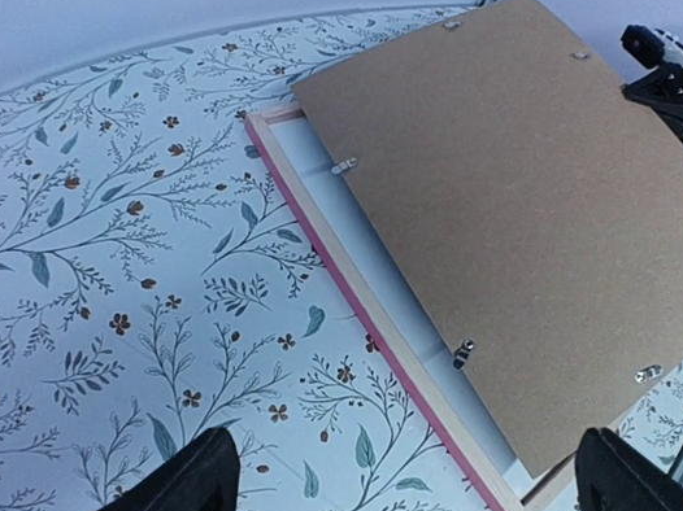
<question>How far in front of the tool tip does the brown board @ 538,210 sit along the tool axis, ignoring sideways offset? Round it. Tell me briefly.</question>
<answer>26cm in the pointing direction.</answer>
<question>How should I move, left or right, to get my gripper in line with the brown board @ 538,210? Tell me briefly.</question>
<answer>I'm going with right.</answer>
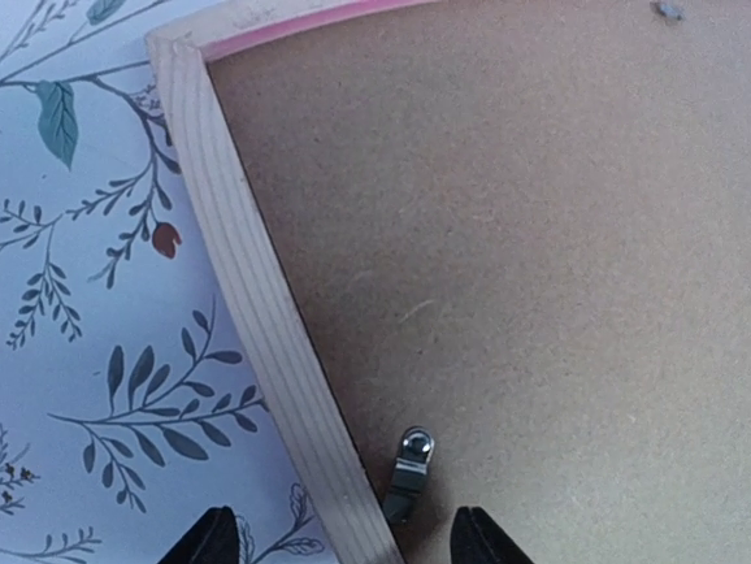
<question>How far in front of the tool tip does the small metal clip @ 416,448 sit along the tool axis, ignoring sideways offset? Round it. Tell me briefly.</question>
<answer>2cm in the pointing direction.</answer>
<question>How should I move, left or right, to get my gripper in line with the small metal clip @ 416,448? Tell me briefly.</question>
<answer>I'm going with right.</answer>
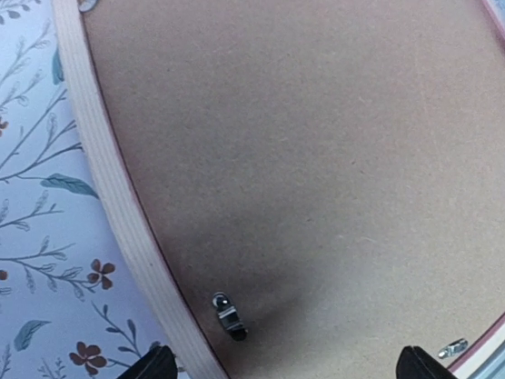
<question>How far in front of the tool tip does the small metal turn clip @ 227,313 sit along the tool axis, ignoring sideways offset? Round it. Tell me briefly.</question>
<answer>4cm in the pointing direction.</answer>
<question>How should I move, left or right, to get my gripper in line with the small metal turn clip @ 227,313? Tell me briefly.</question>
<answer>I'm going with left.</answer>
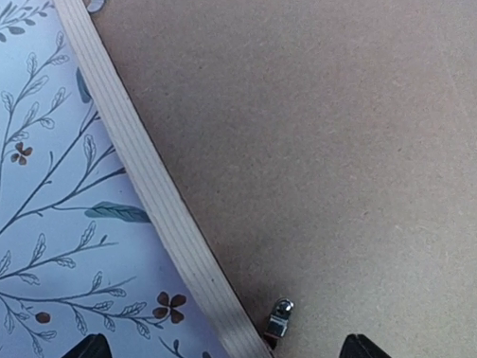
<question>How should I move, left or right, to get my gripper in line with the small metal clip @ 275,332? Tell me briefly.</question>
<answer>I'm going with right.</answer>
